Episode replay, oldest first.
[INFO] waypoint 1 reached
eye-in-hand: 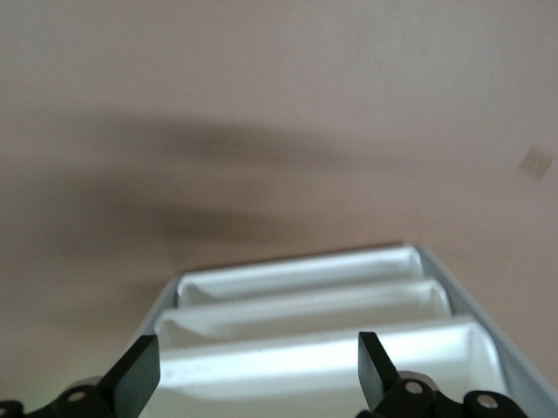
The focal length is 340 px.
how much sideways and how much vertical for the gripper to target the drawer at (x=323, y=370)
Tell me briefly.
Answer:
1.6 inches right and 2.2 inches down in the gripper frame.
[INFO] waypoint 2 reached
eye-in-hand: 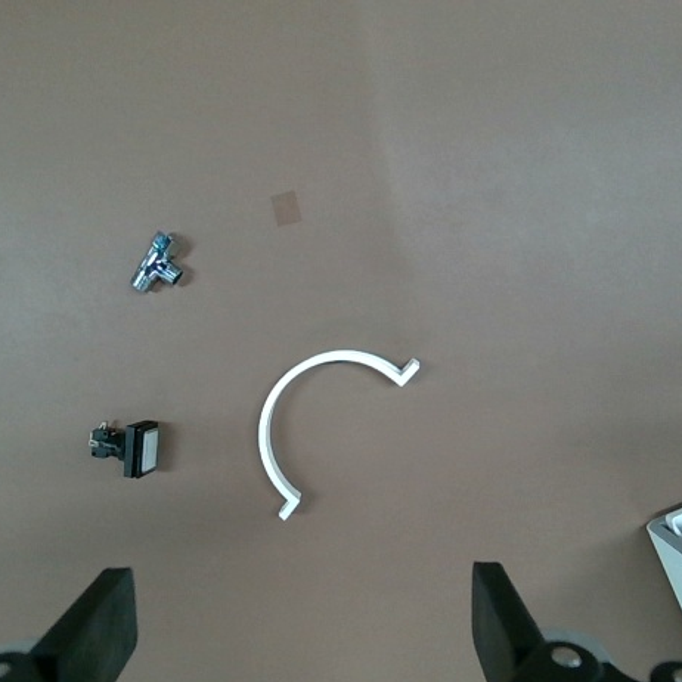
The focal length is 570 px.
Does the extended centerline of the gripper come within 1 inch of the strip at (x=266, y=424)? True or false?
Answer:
False
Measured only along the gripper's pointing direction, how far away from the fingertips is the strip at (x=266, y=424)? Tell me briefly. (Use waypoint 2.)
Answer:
Roughly 15.0 inches.
